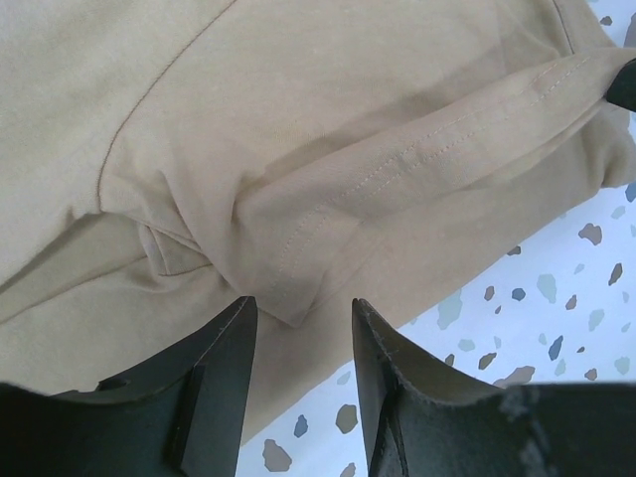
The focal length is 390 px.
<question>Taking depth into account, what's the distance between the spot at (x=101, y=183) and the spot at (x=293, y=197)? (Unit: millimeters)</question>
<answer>67</answer>
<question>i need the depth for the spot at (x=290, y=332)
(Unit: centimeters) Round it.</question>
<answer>18</answer>
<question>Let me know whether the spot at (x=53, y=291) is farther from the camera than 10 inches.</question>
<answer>No.</answer>
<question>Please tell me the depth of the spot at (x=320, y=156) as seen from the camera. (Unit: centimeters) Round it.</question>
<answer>17</answer>
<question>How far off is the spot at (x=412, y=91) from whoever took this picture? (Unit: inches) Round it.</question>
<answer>7</answer>
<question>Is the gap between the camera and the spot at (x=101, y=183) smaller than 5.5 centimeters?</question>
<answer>No.</answer>
